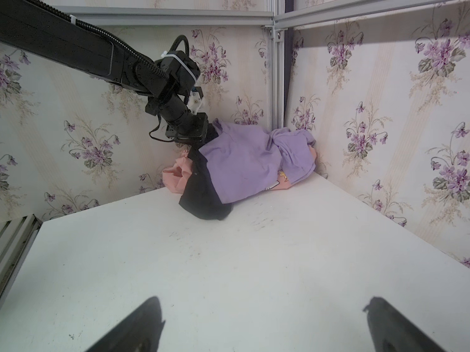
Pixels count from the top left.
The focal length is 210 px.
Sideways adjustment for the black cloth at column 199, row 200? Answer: Left by 14.9 centimeters
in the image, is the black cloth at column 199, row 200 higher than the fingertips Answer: Yes
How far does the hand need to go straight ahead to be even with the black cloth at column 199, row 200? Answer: 38.4 centimeters
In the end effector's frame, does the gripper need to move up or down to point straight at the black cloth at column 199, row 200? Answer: Down
